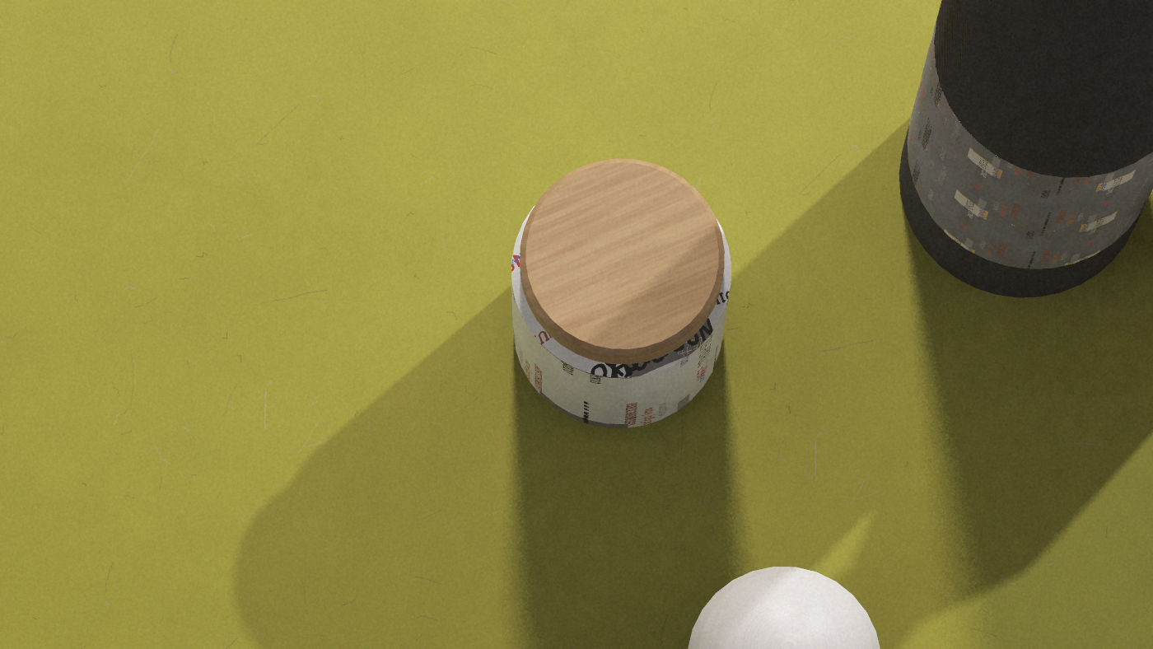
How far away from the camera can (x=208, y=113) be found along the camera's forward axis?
65.56 inches

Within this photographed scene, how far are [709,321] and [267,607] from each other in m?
0.193

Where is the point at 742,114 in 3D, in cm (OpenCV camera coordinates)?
(6.0, -7.6, 166.6)

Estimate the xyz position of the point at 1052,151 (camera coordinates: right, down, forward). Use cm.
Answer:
(15.2, -5.5, 147.5)

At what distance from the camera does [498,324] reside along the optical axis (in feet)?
5.402

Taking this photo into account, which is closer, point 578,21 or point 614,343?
point 614,343

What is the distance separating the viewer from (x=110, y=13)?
1.674 m

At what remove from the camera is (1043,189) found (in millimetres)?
1515

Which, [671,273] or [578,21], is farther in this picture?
[578,21]

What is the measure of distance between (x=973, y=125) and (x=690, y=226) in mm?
111

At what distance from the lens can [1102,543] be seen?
1.628 metres

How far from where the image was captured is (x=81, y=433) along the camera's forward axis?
5.367 ft

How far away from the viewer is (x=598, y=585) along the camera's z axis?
63.92 inches

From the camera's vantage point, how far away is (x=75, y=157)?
1661 millimetres

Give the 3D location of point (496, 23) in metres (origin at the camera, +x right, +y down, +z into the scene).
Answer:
(-0.029, -0.109, 1.674)

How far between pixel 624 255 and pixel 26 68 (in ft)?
0.840

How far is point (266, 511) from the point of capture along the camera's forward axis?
5.346 ft

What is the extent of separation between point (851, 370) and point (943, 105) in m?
0.157

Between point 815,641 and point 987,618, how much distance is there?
94mm
